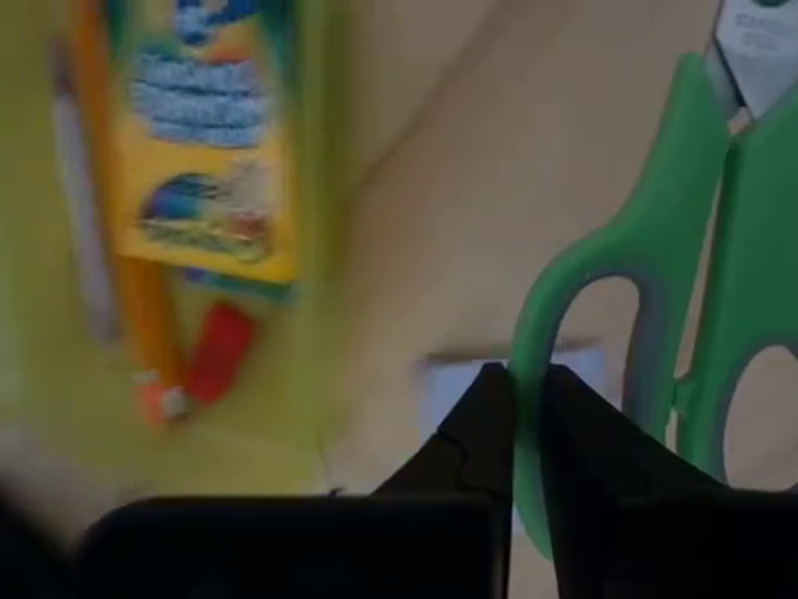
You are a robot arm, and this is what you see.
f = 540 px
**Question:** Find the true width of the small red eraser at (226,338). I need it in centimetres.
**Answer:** approx. 1.9 cm

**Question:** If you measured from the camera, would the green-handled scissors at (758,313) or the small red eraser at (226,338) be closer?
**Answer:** the green-handled scissors

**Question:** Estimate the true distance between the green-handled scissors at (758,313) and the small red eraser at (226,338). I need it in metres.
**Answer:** approx. 0.191 m

